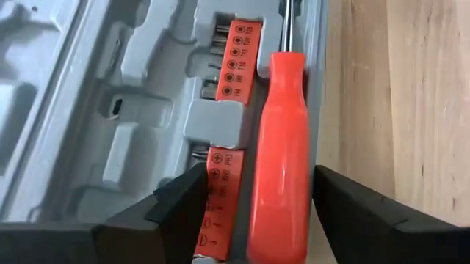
end effector tip to the handle @ 283,147 distance:
2.8 centimeters.
